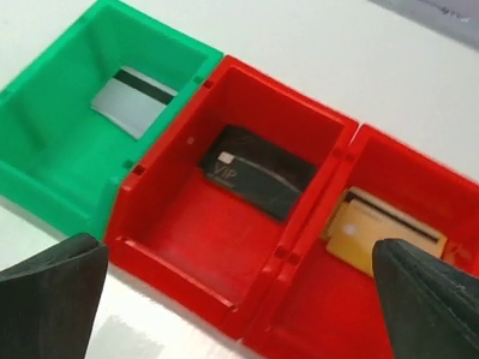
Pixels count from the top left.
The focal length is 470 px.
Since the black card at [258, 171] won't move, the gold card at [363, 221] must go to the left in the image to meet it.
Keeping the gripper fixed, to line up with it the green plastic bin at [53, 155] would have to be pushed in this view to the right.
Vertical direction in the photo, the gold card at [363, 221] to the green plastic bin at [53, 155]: up.
